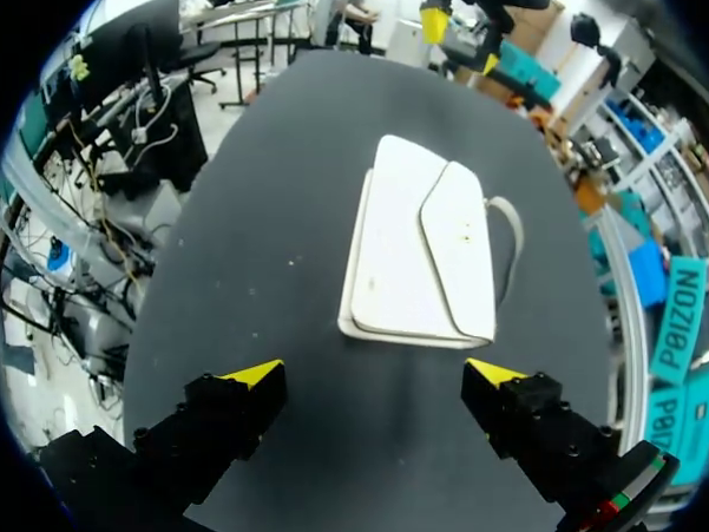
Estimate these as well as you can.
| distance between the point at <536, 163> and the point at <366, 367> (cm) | 55.8 |
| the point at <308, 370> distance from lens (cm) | 19.7 |
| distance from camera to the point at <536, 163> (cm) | 42.3 |
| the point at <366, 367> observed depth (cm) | 20.6 |
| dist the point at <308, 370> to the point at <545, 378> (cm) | 17.7 |
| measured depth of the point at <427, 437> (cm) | 18.5 |
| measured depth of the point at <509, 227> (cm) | 30.9 |
